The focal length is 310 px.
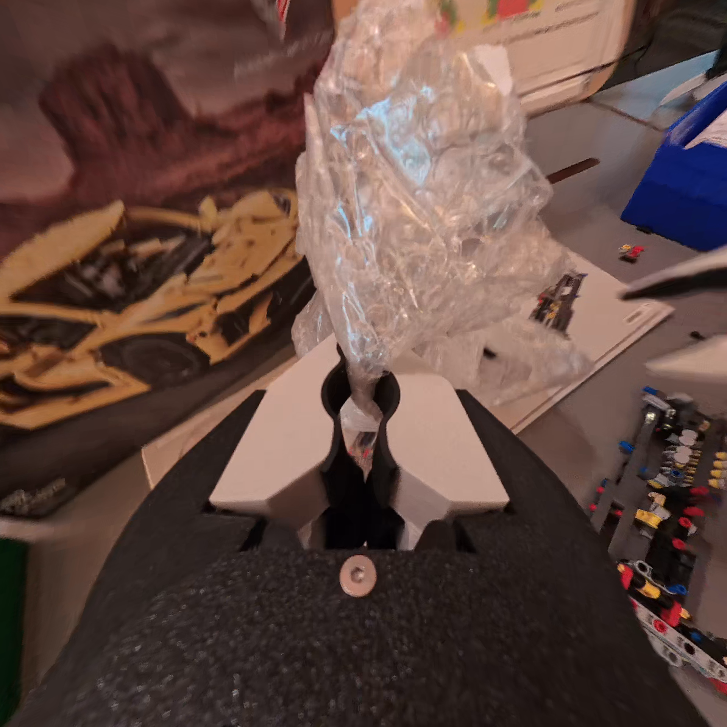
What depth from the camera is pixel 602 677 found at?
1.57 inches

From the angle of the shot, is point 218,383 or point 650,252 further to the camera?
point 650,252

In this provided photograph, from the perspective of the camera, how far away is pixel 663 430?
0.253m

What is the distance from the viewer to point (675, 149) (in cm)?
32.7

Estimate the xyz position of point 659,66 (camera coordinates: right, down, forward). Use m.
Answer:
(2.218, -2.224, 2.286)

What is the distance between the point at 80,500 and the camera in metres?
0.272

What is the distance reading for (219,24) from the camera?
158 millimetres

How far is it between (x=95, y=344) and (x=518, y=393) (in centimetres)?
28.1

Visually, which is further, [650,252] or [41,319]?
[650,252]

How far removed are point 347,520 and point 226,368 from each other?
7.11 inches

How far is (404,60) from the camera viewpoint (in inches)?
3.24

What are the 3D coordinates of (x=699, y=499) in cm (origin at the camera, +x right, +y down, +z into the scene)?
(22.4, 9.0, 20.3)

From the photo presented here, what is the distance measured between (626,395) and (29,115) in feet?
1.452

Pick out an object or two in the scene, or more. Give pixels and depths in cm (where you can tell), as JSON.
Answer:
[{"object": "blue box", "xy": [684, 189], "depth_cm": 34.2}, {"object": "crumpled clear plastic bag", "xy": [413, 220]}]

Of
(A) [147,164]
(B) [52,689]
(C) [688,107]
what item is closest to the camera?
(B) [52,689]

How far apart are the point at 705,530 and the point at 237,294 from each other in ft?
1.328

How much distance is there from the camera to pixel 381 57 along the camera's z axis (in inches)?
3.28

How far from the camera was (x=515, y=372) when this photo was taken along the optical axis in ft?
0.586
